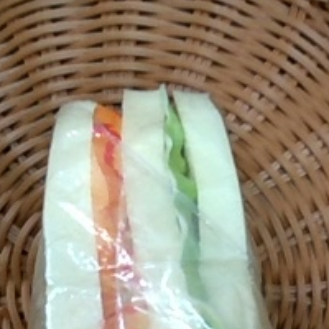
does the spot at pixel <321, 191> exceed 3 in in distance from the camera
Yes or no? yes
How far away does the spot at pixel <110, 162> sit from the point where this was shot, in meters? 0.151 m
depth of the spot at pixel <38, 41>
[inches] 8.5 in
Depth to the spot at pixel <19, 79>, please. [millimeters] 220 mm
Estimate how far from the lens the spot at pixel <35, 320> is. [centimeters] 15.3 cm
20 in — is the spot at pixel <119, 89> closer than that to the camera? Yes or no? yes
